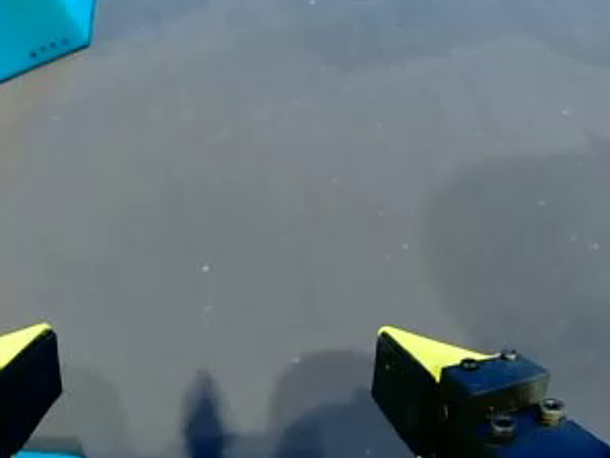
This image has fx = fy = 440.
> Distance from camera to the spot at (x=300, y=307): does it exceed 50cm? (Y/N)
N
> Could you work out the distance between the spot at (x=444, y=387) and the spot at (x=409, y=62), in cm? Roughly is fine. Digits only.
32
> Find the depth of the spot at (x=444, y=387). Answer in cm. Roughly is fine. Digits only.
8
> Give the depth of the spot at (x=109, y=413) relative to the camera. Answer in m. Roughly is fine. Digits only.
0.24
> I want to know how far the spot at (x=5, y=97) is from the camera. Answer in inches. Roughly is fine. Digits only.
15
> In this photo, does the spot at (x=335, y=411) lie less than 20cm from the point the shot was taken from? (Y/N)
N
